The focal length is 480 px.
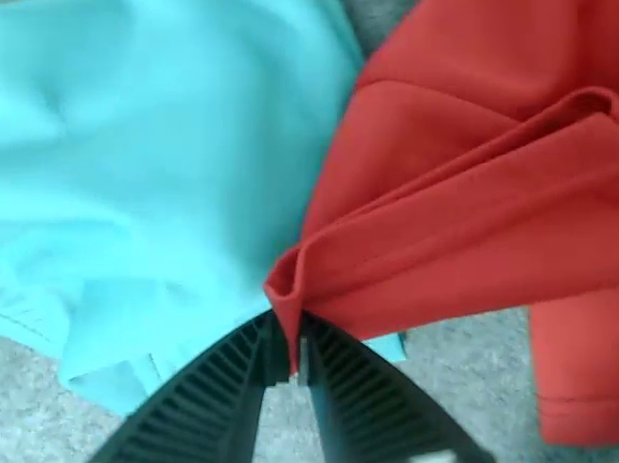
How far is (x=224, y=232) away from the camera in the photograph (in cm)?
12.6

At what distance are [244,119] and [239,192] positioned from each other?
0.019 meters

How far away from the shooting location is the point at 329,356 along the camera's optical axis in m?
0.109

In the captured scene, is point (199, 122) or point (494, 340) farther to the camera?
point (494, 340)

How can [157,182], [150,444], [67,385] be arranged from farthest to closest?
1. [67,385]
2. [157,182]
3. [150,444]

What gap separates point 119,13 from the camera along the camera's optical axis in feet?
0.428

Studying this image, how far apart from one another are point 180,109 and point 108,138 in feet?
0.062

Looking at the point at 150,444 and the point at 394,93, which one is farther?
the point at 394,93

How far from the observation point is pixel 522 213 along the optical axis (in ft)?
0.429

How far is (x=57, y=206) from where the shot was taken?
0.378 feet

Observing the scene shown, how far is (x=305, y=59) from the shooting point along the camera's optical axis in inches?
5.15

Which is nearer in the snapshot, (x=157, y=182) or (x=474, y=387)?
(x=157, y=182)

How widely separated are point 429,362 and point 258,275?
3.31 inches

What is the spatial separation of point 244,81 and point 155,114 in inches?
0.93

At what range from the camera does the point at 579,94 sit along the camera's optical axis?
122mm

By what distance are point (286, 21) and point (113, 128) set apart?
0.175 feet

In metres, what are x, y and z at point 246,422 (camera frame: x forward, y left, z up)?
(0.097, 0.013, -0.038)

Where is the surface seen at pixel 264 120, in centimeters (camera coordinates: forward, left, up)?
(12.7, 1.2, 2.9)

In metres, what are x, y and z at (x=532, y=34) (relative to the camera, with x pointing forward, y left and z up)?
(0.124, -0.057, 0.050)

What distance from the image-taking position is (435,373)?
180 millimetres

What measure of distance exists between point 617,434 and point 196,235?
163 millimetres

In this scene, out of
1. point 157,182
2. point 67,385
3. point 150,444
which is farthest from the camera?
point 67,385

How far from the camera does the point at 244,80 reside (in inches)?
4.94
